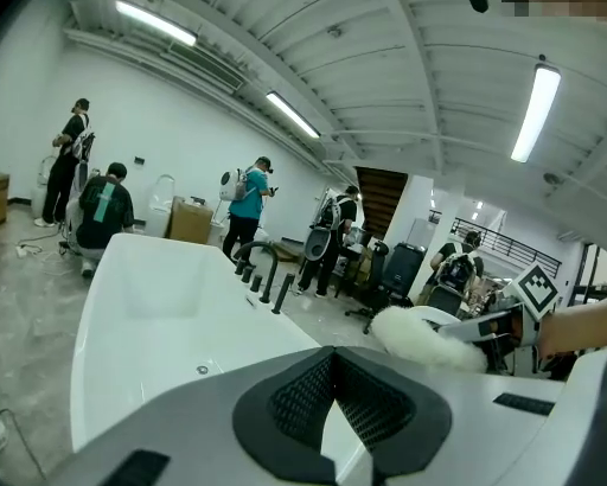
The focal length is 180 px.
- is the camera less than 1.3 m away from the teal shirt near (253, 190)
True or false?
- false
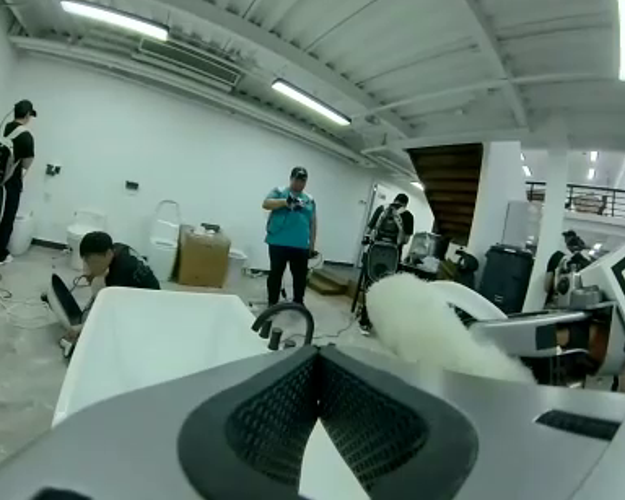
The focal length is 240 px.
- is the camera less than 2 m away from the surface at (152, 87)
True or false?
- false
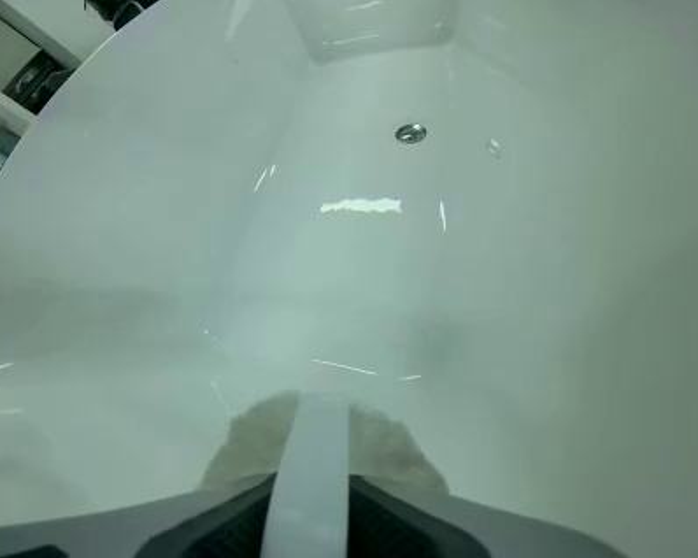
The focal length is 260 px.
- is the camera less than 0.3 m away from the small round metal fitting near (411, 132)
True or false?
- false
